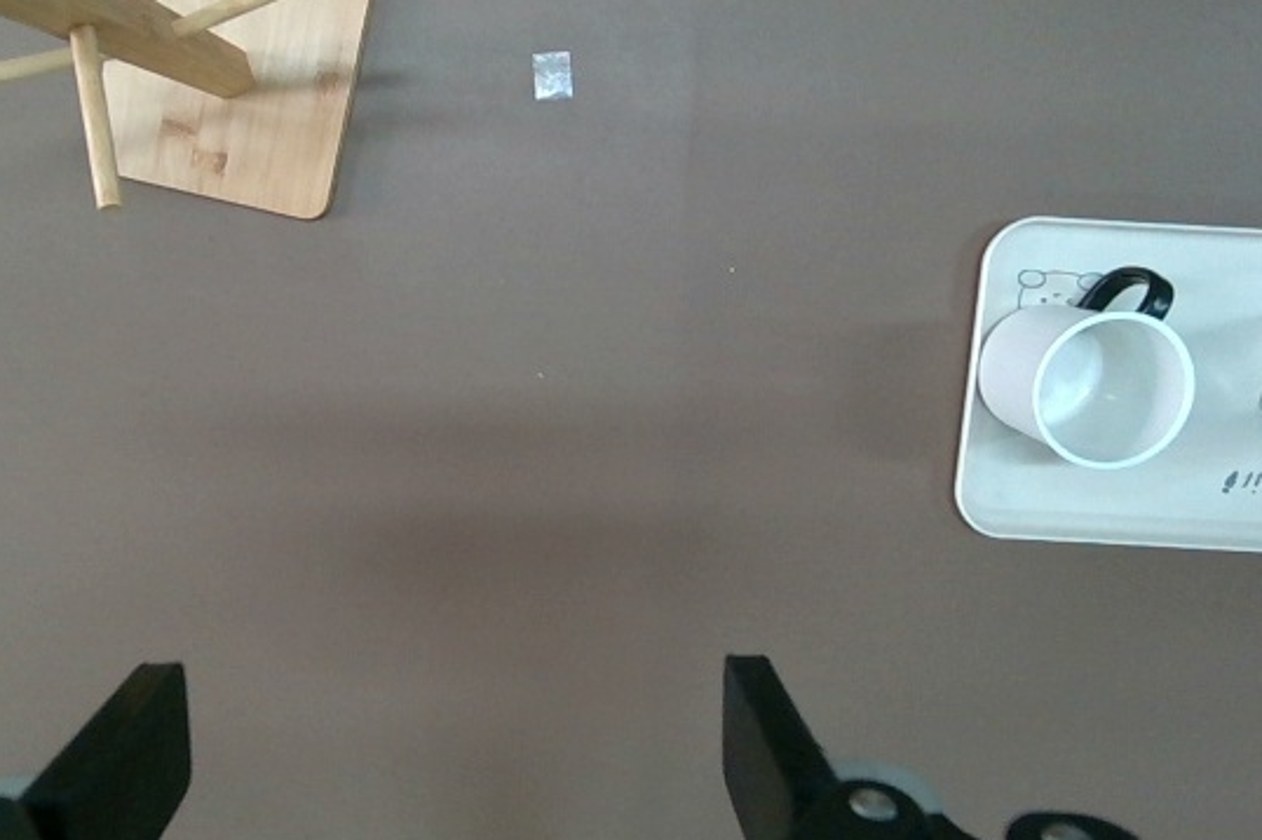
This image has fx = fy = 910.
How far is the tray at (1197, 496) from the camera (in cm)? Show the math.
True size ≈ 22.0 cm
Opposite edges: (1106, 543), (1123, 224)
Apparent size = √((1123 - 1106)² + (543 - 224)²) = 319 px
Depth = focal length · true size / apparent size = 910 · 22.0 / 319 = 62.8 cm
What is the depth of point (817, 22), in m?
0.586
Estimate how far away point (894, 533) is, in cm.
62.9
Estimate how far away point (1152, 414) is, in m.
0.551
